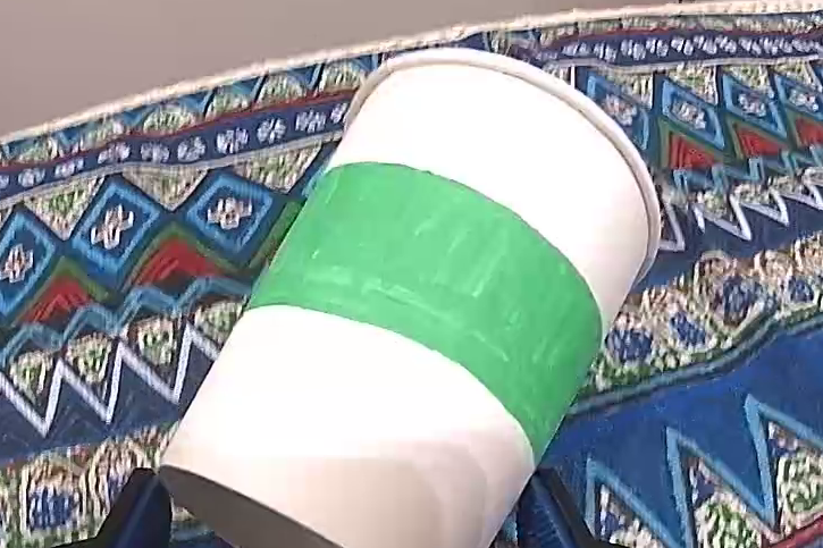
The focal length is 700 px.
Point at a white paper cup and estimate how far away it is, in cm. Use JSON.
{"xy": [395, 379], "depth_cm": 9.7}
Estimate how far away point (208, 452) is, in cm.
9.8
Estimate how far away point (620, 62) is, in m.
0.256
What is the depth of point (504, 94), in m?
0.120
